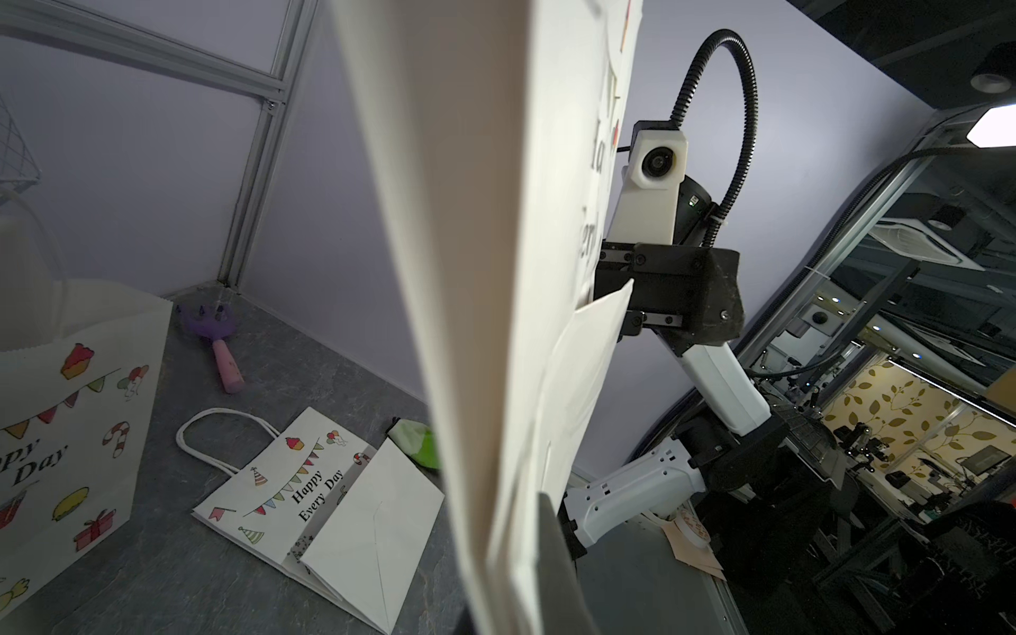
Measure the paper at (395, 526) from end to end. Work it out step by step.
Physical span ≈ 19.7 cm
Edges: (343, 597), (429, 481)
Span in the image = √((429 − 343)² + (597 − 481)²) = 144 px
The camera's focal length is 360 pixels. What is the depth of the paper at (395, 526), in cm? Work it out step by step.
Distance = focal length × physical span / span in the image = 360 × 19.7 / 144 = 49.2 cm
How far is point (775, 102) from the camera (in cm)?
61.3
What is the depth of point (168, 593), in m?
0.357
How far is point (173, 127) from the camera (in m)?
0.526
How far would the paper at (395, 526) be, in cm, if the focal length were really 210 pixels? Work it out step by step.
Distance = focal length × physical span / span in the image = 210 × 19.7 / 144 = 28.7 cm
